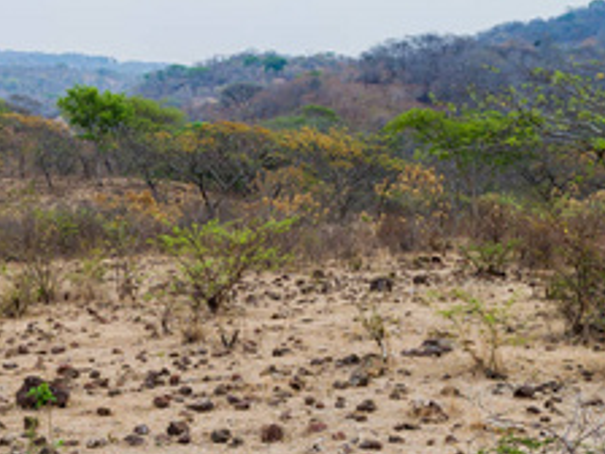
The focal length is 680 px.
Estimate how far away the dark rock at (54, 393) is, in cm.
409.4
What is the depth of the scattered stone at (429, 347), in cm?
505.1
